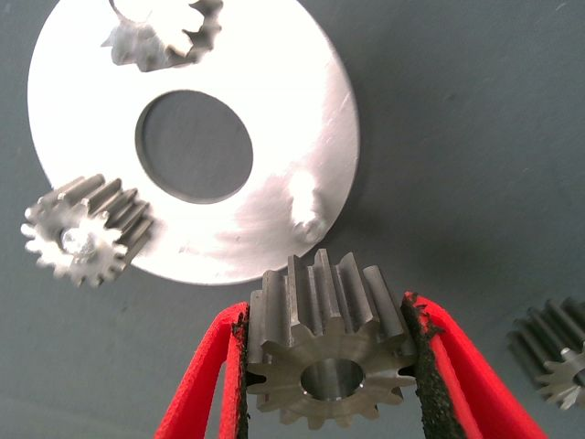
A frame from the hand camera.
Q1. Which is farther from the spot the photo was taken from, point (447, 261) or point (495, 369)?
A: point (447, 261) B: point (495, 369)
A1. B: point (495, 369)

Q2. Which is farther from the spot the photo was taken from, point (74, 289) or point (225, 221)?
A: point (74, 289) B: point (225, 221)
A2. A: point (74, 289)

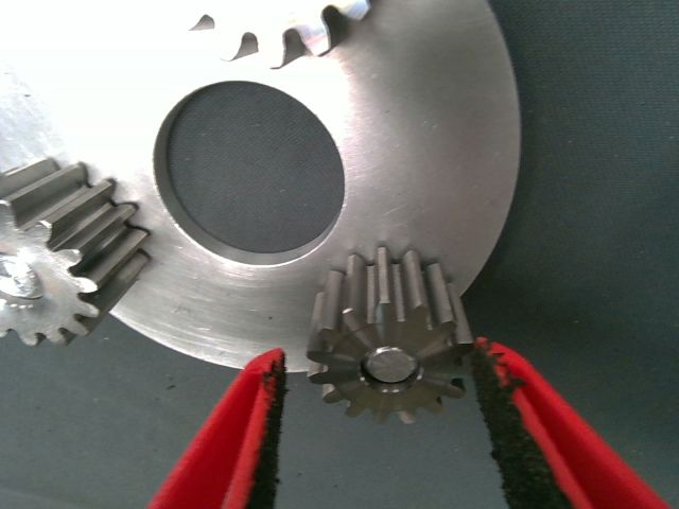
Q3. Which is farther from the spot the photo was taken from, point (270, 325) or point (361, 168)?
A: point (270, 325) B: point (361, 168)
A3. A: point (270, 325)

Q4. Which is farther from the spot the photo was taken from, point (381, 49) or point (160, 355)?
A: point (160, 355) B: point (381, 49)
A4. A: point (160, 355)

